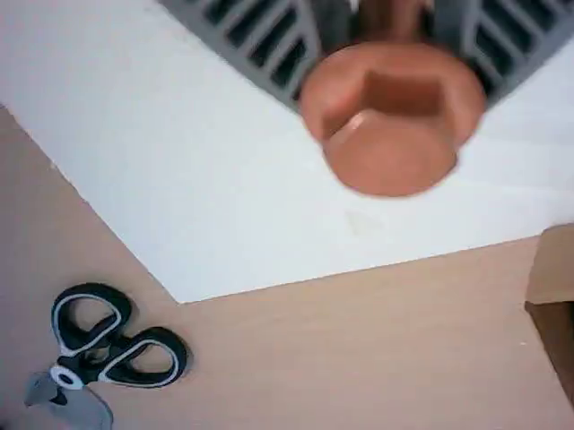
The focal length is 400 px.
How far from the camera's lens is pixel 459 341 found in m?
0.20
